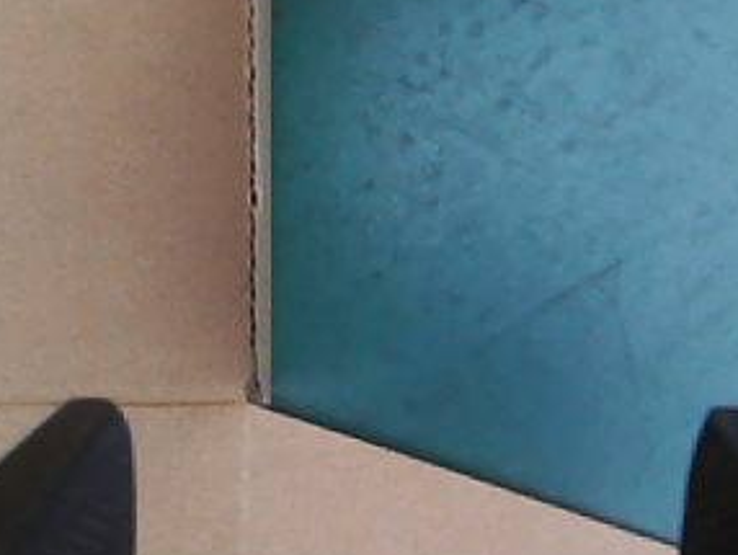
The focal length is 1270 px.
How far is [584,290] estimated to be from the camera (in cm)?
25.7

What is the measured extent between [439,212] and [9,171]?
8.9 cm

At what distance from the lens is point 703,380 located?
10.08 inches

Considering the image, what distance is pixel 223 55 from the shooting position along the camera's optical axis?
26.1cm

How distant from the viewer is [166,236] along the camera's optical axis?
0.860 ft

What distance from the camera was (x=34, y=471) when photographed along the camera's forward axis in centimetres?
10.3

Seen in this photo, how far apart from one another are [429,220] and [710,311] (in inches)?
2.32

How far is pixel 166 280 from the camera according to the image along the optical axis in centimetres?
26.2

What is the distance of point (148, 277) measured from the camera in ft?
0.861

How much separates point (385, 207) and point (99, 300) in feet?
0.202

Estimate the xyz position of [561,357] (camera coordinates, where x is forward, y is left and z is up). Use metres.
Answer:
(0.258, -0.039, -0.016)

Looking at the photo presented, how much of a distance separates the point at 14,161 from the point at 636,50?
130 mm

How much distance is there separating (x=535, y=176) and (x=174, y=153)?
74 millimetres

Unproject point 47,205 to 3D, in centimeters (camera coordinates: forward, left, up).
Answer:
(26.4, 6.6, 1.5)

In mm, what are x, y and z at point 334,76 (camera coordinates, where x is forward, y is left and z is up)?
(260, 7, 41)

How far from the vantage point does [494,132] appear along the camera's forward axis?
10.15 inches

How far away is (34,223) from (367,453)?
0.271 feet

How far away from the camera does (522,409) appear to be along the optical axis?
25.8cm
